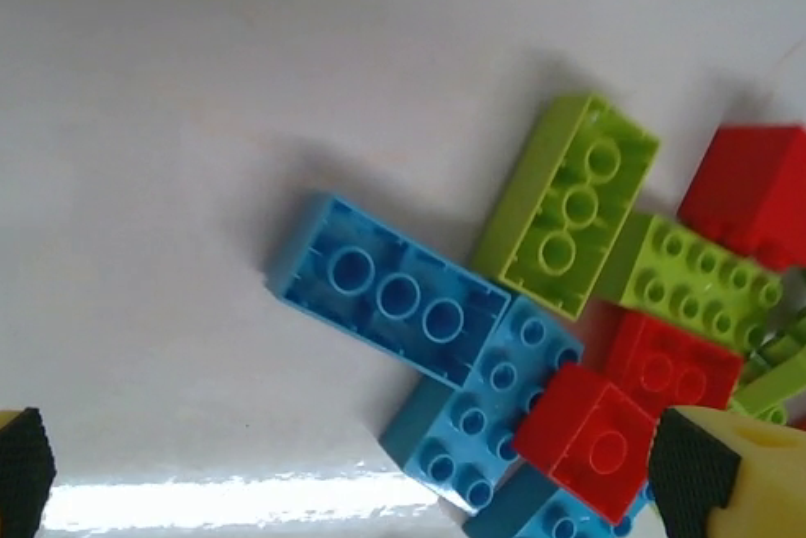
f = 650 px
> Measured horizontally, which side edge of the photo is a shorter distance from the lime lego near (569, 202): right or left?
right
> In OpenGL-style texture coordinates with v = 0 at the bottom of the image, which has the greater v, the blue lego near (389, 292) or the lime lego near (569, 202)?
the lime lego
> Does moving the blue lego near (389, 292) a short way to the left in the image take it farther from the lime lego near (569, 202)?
yes
